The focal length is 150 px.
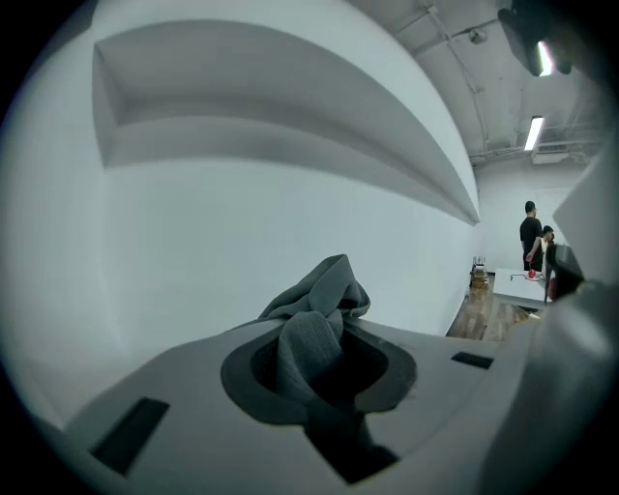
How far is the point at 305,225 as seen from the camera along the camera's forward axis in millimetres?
277

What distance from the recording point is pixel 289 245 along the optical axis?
26.3cm

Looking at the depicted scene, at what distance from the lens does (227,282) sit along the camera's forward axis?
213mm

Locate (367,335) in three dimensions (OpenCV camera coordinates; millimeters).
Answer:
(31, 51, 72)

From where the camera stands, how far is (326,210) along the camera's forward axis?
0.300 m

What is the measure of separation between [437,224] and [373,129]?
2.204 feet

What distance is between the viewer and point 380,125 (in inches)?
11.55

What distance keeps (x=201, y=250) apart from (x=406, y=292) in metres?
0.633

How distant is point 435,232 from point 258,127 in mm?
886

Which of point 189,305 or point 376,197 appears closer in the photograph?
point 189,305

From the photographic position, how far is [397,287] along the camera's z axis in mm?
449

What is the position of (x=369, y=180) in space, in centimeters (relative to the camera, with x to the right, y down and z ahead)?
(16.0, -18.0, 36.7)

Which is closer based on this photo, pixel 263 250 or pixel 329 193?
pixel 263 250

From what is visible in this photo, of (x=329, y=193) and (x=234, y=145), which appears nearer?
(x=234, y=145)

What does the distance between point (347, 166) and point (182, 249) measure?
378 millimetres

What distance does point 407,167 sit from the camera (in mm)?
483

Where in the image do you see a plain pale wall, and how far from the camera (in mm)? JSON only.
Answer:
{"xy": [243, 223], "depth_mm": 224}

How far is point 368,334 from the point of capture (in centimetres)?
7.4
